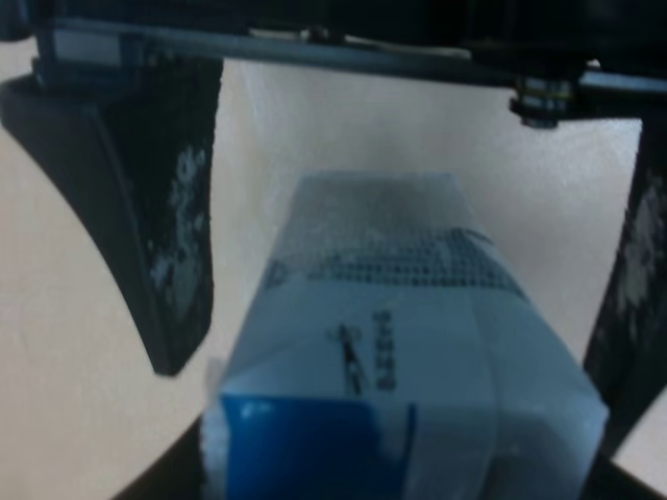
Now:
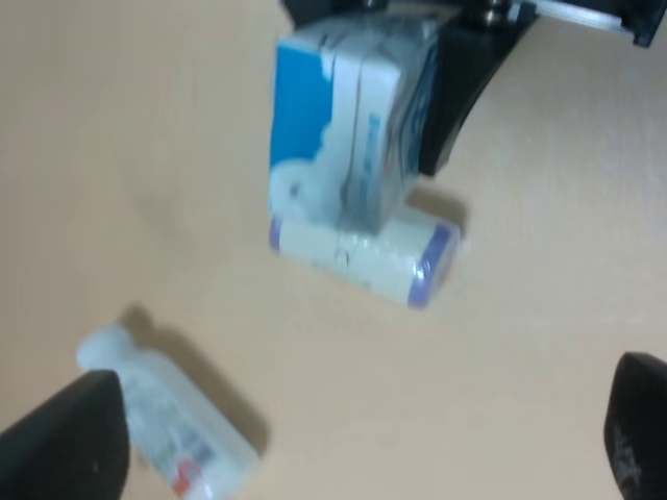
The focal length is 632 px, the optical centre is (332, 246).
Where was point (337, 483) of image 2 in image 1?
out of view
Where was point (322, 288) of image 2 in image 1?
out of view
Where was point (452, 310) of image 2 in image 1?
out of view
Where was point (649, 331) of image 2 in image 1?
out of view
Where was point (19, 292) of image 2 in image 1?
out of view
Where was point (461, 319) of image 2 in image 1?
out of view
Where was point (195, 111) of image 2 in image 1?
[40, 367]
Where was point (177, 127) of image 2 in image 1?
[17, 396]
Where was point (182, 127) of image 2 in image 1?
[25, 394]
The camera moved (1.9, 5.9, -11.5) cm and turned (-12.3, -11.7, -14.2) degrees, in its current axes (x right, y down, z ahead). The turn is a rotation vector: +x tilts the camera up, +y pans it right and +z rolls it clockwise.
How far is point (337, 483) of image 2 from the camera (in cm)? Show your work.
Same point in image 1: out of view, so can't triangulate
Depth ≈ 42.4 cm
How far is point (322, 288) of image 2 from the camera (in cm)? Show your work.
Same point in image 1: out of view, so can't triangulate
Depth ≈ 43.9 cm
